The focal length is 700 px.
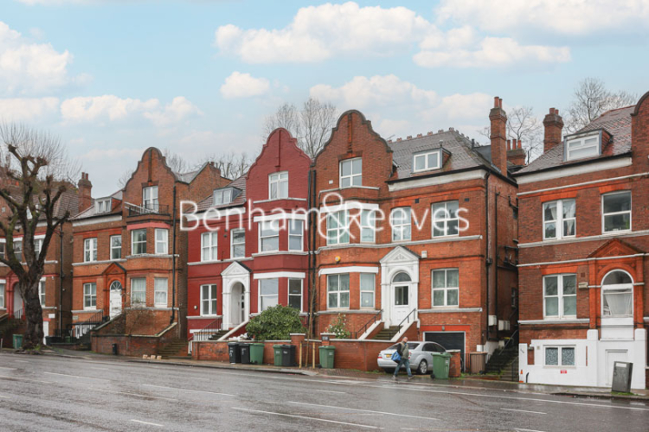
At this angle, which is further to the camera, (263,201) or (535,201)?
(263,201)

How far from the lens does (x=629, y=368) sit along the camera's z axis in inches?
885

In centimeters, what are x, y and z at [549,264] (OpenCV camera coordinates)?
(923, 200, 2875)

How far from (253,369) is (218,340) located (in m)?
5.61

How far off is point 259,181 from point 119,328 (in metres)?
13.0

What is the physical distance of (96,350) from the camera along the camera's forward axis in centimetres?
4069

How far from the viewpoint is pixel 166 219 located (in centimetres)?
4294

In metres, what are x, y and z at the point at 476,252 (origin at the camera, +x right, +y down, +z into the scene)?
(6.76, 1.64, 31.23)

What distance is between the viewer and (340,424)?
531 inches

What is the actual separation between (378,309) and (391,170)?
271 inches

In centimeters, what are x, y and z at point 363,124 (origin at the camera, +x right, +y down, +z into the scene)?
(199, -461, 3547)

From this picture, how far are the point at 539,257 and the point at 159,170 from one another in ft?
82.5

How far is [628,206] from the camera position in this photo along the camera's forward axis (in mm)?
26969

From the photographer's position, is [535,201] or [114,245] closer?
[535,201]

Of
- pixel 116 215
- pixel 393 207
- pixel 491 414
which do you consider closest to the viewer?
pixel 491 414

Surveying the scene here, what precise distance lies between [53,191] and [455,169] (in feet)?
110

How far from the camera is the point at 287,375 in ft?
91.1

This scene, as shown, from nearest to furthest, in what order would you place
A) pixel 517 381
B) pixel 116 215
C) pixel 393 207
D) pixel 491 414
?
pixel 491 414
pixel 517 381
pixel 393 207
pixel 116 215

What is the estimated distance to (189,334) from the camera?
136ft

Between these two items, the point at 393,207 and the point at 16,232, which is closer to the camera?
the point at 393,207

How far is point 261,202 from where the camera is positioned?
37875 millimetres

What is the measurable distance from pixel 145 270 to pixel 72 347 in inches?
251

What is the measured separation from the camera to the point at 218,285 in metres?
40.5
